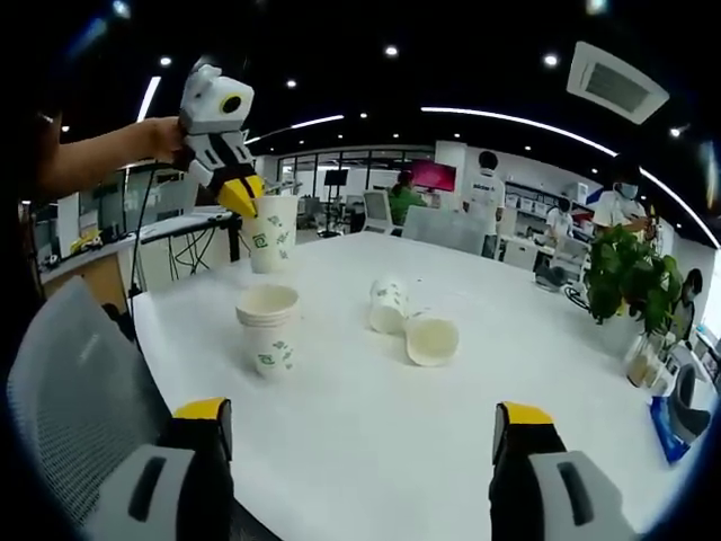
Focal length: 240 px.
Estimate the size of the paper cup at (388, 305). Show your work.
True size ≈ 9.5 cm
Opposite edges: (387, 333), (390, 278)
Apparent size = sqrt((390 - 387)^2 + (333 - 278)^2) = 55 px
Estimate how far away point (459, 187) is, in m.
4.231
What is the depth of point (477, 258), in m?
1.008
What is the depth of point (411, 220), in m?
1.229
